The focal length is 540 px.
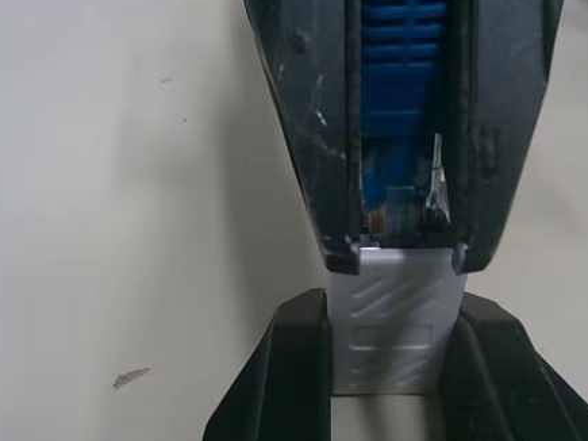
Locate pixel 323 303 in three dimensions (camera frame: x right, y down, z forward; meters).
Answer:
(0.005, 0.013, 0.082)

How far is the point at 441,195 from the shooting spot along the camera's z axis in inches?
2.79

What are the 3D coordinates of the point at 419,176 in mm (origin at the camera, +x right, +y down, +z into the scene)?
(17, -6, 72)

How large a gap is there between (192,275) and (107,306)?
0.019 meters

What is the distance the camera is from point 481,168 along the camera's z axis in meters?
0.062

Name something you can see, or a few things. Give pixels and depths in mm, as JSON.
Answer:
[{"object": "white coupler", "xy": [392, 325], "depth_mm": 78}]

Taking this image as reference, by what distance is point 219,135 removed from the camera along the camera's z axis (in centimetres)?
16.2

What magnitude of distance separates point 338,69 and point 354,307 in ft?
0.109

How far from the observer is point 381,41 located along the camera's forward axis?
0.212 ft

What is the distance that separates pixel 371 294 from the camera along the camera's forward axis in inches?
2.92

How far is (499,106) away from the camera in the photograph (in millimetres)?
60

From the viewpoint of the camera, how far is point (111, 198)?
145 mm

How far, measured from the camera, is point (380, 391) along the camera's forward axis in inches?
3.58

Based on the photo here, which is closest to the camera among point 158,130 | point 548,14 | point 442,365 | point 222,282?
point 548,14

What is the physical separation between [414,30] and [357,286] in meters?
0.034

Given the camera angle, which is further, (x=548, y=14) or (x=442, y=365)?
(x=442, y=365)

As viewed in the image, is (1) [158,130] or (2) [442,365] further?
(1) [158,130]

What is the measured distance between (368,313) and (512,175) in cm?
2.8
